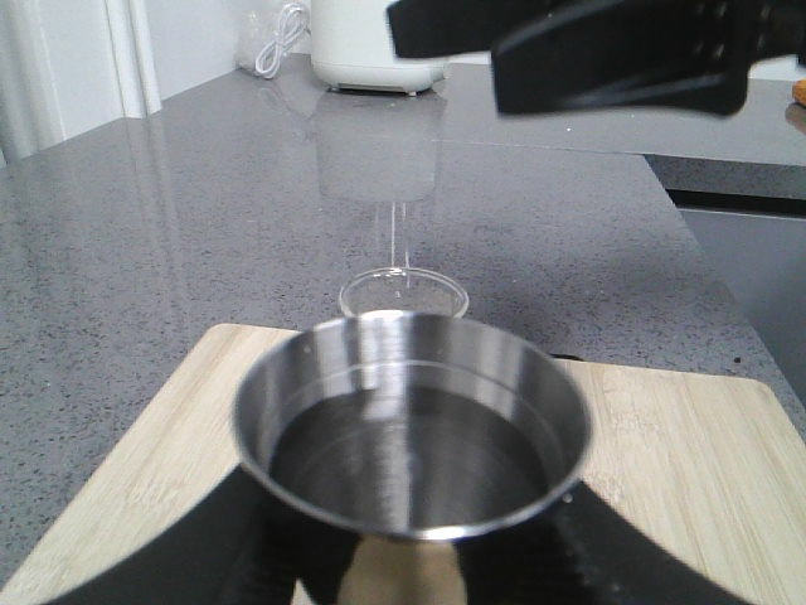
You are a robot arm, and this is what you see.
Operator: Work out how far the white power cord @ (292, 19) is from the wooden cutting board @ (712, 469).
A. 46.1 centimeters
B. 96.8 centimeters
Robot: B
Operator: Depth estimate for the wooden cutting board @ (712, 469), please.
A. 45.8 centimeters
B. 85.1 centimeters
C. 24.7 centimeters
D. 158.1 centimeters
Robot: C
